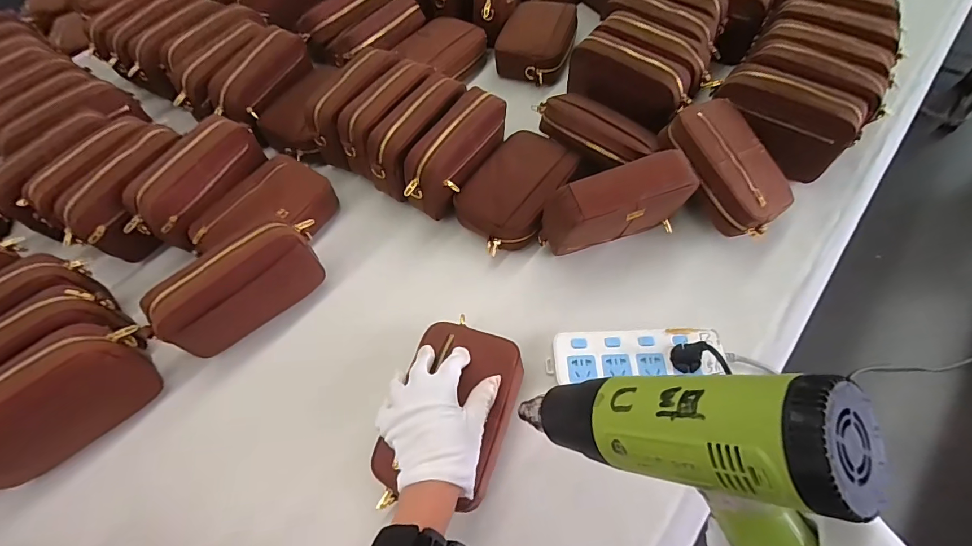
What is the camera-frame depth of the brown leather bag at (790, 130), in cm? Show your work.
Edge pixels: (741, 64), (833, 162)
Physical size across the view ≈ 20.0 cm
Size in the image = √((833 − 741)² + (162 − 64)²) = 134 px
Focal length ≈ 430 px
Distance = focal length × physical size / size in the image = 430 × 20.0 / 134 = 64.2 cm
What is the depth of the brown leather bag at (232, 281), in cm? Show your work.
Edge pixels: (151, 330), (309, 226)
Physical size across the view ≈ 24.3 cm
Size in the image = √((309 − 151)² + (330 − 226)²) = 189 px
Distance = focal length × physical size / size in the image = 430 × 24.3 / 189 = 55.3 cm
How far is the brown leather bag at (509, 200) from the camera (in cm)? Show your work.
Edge pixels: (576, 154), (490, 254)
Physical size across the view ≈ 20.0 cm
Size in the image = √((576 − 490)² + (254 − 154)²) = 132 px
Distance = focal length × physical size / size in the image = 430 × 20.0 / 132 = 65.2 cm
